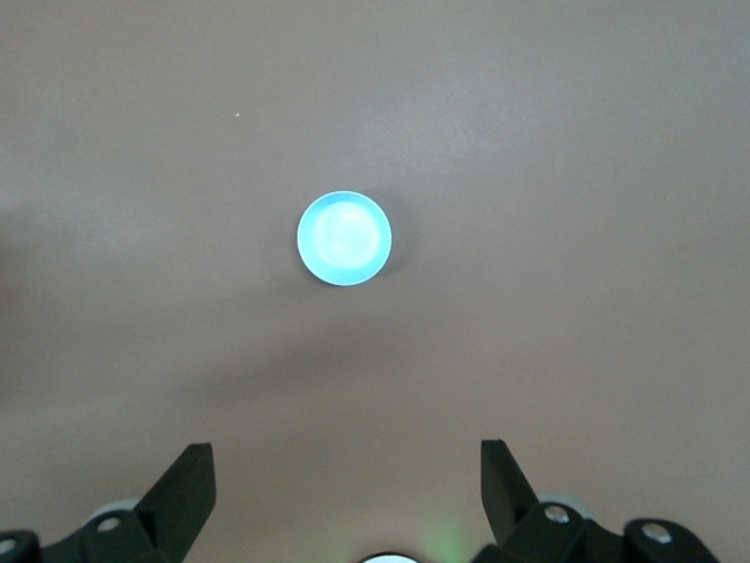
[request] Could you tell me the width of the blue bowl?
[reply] About 121 mm
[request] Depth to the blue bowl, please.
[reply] About 608 mm
